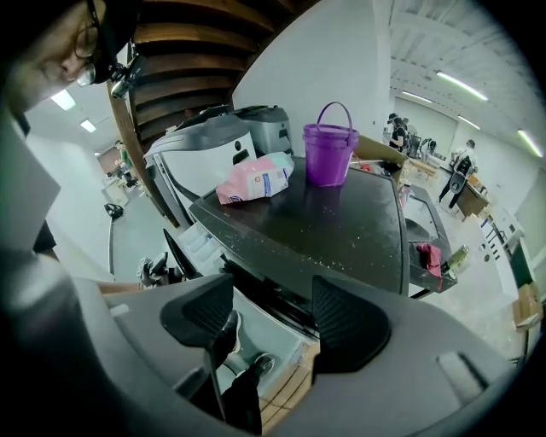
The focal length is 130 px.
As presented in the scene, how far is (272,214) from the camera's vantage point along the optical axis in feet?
1.051

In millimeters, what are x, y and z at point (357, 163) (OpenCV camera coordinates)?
(556, -336, 735)

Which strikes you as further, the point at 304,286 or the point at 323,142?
the point at 323,142

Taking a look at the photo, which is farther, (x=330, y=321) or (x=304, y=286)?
(x=304, y=286)

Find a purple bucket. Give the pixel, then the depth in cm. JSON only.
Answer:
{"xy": [330, 154], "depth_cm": 31.6}

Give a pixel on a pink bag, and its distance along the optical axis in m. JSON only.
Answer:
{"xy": [257, 180], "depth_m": 0.324}

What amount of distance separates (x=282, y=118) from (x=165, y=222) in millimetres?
2159

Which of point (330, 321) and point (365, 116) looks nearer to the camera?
point (330, 321)

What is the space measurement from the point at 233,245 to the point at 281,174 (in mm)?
242

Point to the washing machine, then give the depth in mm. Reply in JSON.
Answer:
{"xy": [341, 223], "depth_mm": 277}

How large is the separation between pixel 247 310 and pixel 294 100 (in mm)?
2015

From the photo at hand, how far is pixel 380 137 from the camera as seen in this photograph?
1311 mm

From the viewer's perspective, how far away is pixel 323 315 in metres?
0.069

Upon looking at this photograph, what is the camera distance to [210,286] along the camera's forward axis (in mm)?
66

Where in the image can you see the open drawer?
(200,243)

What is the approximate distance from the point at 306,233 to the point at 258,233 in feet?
0.342

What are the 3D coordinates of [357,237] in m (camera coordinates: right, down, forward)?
(0.178, 0.051, 0.243)

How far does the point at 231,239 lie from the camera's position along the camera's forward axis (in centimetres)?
27.5

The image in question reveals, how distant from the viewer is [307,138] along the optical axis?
1.077 ft

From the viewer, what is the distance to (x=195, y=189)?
0.592m

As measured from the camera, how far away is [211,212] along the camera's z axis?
1.139 feet
